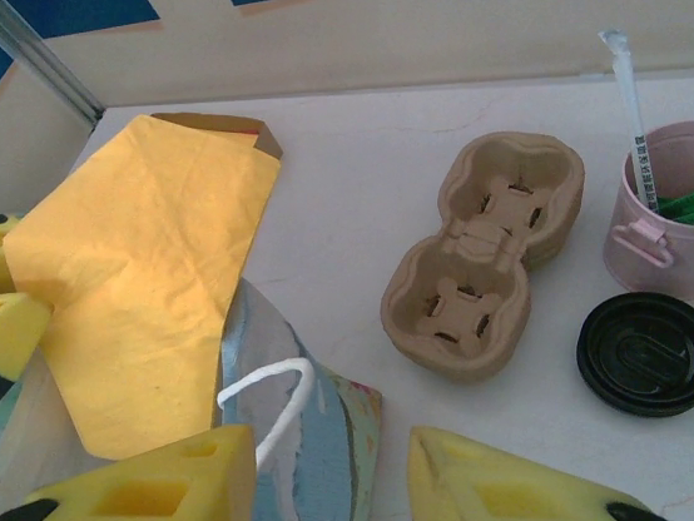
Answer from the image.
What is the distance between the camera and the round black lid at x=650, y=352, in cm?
Estimated at 37.9 cm.
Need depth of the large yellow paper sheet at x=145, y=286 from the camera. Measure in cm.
I'd say 21.4 cm.
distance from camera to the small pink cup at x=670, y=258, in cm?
That's 35.7 cm.
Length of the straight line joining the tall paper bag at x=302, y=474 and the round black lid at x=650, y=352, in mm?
Looks like 286 mm.
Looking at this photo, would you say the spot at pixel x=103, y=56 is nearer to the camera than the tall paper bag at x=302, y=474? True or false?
False.
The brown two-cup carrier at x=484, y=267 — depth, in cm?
40.2 cm from the camera.
